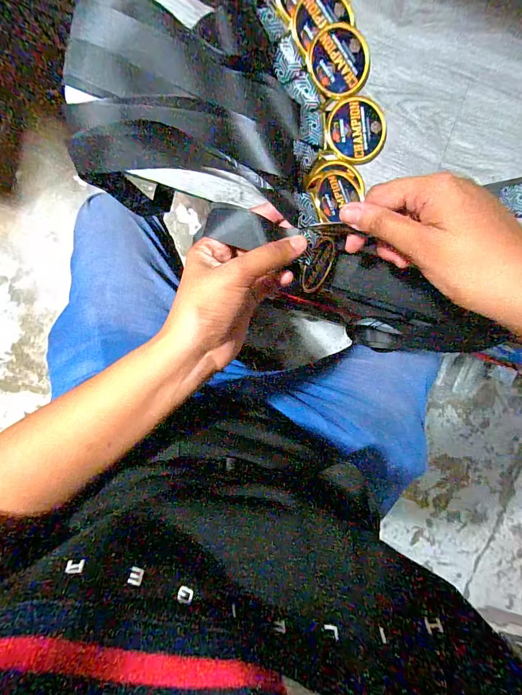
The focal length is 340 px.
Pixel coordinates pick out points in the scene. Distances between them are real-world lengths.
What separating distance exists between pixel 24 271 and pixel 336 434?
1.08 metres

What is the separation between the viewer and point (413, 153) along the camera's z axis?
28.1cm

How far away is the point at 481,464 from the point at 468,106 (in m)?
1.24

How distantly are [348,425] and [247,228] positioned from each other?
284mm

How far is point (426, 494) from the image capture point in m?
1.19

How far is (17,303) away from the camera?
1.05 m

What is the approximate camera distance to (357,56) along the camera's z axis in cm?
26.3

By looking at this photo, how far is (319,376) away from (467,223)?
11.93 inches

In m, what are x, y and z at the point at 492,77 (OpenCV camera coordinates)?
(0.191, -0.223, 0.278)

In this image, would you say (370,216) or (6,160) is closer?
(370,216)

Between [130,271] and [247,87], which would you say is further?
[130,271]

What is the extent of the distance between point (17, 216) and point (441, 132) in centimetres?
116.8

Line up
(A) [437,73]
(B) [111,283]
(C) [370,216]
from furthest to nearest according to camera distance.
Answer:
(B) [111,283]
(A) [437,73]
(C) [370,216]

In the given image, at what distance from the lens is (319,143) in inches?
10.60

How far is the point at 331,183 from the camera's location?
0.27 meters

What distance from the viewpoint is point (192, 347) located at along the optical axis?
0.22m

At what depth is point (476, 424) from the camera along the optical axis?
3.808 feet

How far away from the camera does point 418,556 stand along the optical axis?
3.942ft

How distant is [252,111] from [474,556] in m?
1.54

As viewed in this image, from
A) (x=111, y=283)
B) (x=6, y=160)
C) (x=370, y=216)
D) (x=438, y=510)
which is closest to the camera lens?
(x=370, y=216)

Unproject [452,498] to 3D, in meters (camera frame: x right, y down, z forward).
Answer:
(0.681, 0.537, 1.198)

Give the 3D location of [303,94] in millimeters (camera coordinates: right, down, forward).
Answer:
(33, -196, 261)

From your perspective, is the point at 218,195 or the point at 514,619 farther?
the point at 514,619
